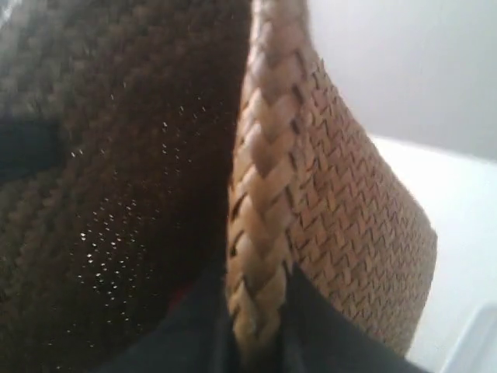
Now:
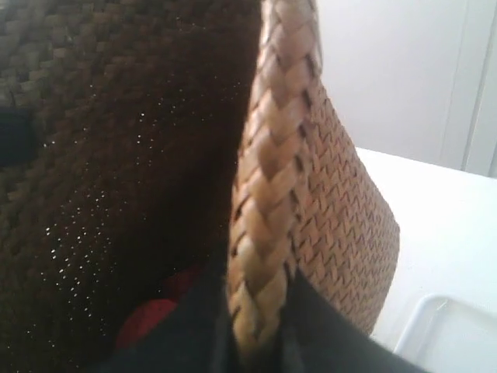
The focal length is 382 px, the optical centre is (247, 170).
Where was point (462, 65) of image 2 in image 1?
out of view
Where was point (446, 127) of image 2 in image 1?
out of view
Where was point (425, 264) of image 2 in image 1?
[480, 274]
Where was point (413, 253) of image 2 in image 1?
[468, 263]
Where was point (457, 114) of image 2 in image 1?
out of view
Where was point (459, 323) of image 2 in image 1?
out of view
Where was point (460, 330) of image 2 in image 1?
out of view
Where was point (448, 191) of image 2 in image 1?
out of view
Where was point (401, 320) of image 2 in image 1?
[455, 330]
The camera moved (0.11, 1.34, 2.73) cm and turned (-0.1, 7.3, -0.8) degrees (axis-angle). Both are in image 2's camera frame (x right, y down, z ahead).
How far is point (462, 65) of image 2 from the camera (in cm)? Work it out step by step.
Same point in image 1: out of view, so can't triangulate
Depth: about 70.2 cm
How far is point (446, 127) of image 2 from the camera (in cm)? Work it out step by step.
Same point in image 1: out of view, so can't triangulate
Depth: about 77.1 cm
